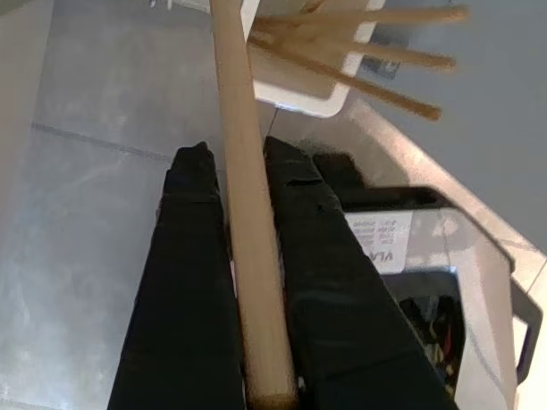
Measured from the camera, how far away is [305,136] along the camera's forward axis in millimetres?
970

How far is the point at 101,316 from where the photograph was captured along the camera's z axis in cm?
108.6

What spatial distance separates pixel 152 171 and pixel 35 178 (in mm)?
200

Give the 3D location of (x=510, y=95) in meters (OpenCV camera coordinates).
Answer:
(0.157, -0.074, 0.416)

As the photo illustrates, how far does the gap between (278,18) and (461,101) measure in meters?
0.162

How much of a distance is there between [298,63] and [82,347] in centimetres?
91.6

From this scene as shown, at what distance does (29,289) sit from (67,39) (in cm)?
48.3

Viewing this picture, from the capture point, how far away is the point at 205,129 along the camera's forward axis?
3.051 feet

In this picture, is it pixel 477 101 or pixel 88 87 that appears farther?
pixel 88 87

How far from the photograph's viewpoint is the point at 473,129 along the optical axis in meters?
0.452

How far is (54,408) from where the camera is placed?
1166 mm

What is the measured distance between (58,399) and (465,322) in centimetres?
79.8

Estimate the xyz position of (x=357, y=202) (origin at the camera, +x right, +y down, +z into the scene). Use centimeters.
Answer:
(10.5, -0.4, 78.5)

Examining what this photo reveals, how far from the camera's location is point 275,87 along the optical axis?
352 millimetres

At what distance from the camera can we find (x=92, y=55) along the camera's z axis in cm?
84.3

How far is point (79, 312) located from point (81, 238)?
16.1cm

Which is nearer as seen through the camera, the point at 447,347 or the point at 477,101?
the point at 477,101

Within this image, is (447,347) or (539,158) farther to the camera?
(447,347)

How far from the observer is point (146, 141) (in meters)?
0.924

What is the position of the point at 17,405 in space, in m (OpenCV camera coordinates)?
(-0.528, 0.416, 1.150)

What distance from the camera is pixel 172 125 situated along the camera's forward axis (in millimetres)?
917
